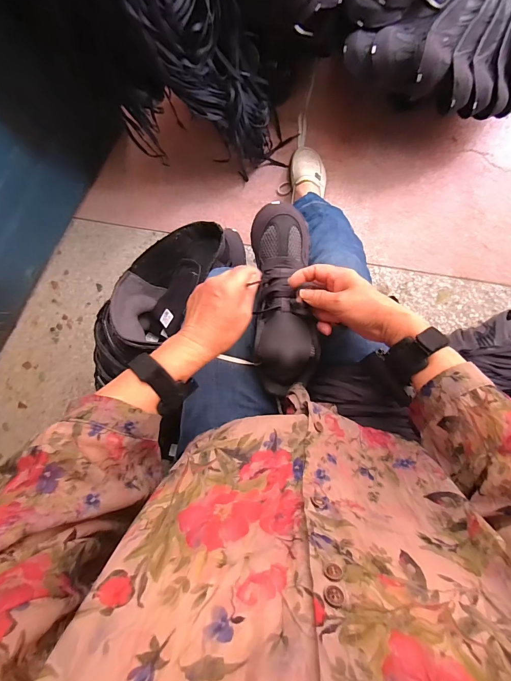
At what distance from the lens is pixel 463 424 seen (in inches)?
11.21

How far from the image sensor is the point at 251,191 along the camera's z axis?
2.821 feet

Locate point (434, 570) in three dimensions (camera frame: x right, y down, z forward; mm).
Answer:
(110, 141, 203)

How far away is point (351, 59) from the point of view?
62.6cm

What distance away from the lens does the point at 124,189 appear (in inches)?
35.56

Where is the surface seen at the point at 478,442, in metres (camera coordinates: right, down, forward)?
(0.186, 0.085, 0.275)

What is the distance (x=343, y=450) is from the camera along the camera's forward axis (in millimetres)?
328

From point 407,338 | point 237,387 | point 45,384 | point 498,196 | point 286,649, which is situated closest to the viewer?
point 286,649

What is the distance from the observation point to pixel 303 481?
0.951 feet

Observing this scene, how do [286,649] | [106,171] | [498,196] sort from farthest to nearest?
[106,171]
[498,196]
[286,649]

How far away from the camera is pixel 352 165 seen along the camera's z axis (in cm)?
81.8

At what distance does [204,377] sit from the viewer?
0.447m

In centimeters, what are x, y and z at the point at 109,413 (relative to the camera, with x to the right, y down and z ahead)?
(-12.7, 6.4, 28.9)

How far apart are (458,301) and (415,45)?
0.537 meters

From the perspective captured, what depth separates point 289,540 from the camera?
23.1cm

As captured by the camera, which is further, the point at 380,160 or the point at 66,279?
the point at 66,279

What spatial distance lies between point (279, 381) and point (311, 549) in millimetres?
267

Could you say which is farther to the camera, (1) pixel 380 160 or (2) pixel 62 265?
(2) pixel 62 265

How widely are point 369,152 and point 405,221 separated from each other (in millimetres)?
192

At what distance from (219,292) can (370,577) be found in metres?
0.260

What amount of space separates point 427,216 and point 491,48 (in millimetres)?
311

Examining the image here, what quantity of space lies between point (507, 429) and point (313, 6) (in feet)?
2.365

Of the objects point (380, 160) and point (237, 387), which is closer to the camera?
point (237, 387)
